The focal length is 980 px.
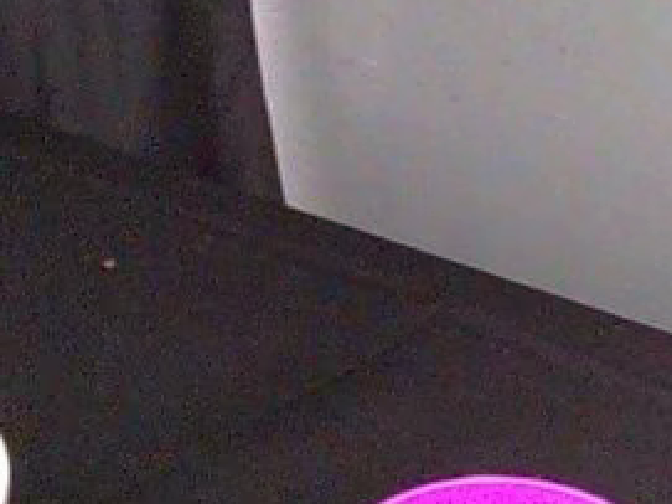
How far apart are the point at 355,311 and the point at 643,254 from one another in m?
0.39

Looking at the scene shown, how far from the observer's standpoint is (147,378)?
0.41 meters

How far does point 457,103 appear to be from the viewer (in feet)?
2.72

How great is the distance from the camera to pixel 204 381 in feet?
1.32

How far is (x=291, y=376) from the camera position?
39.8cm

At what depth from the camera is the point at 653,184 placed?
72.0 cm

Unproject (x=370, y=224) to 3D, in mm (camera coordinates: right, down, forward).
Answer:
(35, -26, 957)

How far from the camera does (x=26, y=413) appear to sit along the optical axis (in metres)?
0.39

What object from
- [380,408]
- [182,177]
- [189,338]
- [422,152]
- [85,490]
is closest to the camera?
[85,490]

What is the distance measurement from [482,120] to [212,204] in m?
0.33

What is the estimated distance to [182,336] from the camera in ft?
1.43

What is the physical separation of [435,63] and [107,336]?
0.48 metres

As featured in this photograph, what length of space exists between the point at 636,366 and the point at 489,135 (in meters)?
0.46

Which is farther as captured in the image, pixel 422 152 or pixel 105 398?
pixel 422 152

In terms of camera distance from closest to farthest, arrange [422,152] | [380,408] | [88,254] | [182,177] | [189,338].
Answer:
[380,408] → [189,338] → [88,254] → [182,177] → [422,152]

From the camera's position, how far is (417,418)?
0.37 meters

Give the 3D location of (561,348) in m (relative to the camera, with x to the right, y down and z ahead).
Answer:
(0.093, 0.040, 0.394)

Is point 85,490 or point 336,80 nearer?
point 85,490

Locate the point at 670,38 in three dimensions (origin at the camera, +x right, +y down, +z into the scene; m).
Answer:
(0.236, -0.151, 0.672)

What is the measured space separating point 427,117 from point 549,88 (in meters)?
0.13

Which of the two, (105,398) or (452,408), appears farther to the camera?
(105,398)

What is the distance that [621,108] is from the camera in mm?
719

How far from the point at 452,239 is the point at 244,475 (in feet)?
1.84
